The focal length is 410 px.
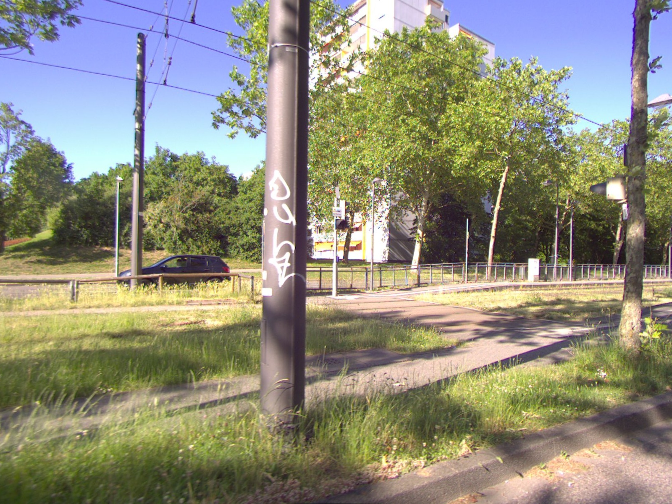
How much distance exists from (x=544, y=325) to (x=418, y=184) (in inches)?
1087

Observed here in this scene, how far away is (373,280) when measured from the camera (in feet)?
58.4

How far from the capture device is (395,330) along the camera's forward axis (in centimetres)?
738

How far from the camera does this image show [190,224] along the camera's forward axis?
35.5m

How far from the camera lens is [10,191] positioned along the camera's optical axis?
29931 millimetres

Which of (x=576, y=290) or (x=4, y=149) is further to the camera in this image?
(x=4, y=149)

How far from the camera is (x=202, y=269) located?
16.4 meters

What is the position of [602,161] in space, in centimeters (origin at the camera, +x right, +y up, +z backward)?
(1737, 568, -2709)

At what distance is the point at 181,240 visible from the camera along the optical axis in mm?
36266

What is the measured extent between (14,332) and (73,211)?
34.1 m

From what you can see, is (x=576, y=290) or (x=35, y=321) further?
(x=576, y=290)

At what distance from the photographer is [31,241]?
3499 cm

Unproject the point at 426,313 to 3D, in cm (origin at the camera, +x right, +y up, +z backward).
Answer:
(226, -148, -1030)

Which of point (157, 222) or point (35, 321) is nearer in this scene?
point (35, 321)

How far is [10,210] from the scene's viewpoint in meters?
29.7

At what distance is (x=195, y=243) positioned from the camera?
121ft

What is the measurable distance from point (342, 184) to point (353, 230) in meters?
30.8

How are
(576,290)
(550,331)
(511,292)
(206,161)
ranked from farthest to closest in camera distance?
(206,161), (576,290), (511,292), (550,331)

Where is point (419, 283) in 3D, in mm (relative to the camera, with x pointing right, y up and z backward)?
(3689, -1354, -18264)

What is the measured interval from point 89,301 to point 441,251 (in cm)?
4470

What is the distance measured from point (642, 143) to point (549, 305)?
7.47m

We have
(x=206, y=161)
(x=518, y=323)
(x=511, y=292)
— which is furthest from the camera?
(x=206, y=161)

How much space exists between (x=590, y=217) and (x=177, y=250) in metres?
60.1
